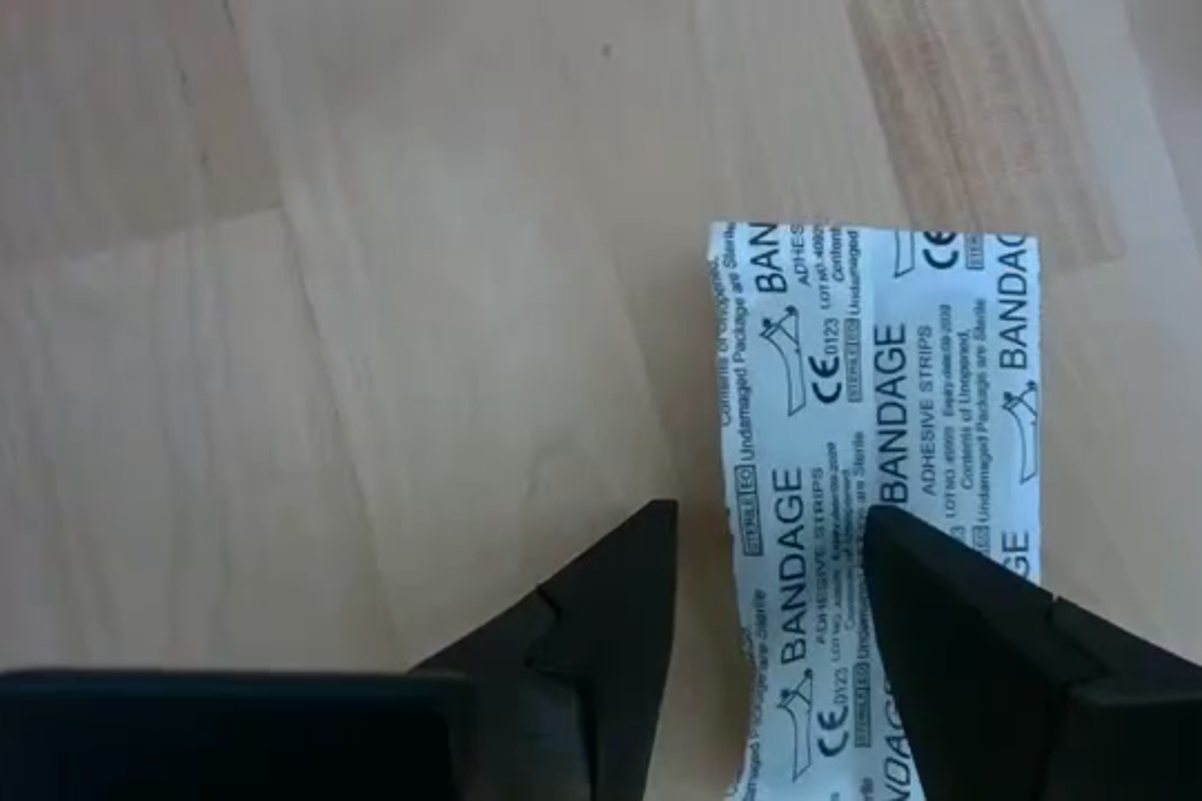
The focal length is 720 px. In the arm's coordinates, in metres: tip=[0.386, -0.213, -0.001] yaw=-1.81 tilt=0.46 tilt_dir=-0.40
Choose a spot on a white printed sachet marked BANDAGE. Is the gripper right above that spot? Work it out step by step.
White printed sachet marked BANDAGE: pixel (875, 379)
Where the gripper would land: (769, 533)
Error right in the picture ~ 0.015 m
Error up in the picture ~ 0.022 m
Picture right, in the arm's axes = (cos(yaw), sin(yaw)) = (cos(-1.81), sin(-1.81)) = (-0.237, -0.972)
Picture up, in the arm's axes = (-sin(yaw), cos(yaw)) = (0.972, -0.237)
Move = error right * picture right + error up * picture up = 0.015 * (-0.237, -0.972) + 0.022 * (0.972, -0.237) = (0.018, -0.020) m
New position = tip + move = (0.386, -0.213) + (0.018, -0.020) = (0.404, -0.233) m
Length of the move = sqrt(0.018**2 + (-0.020)**2) = 0.027 m
Lined up (within 0.02 m)? 0.027 >= 0.02, so no
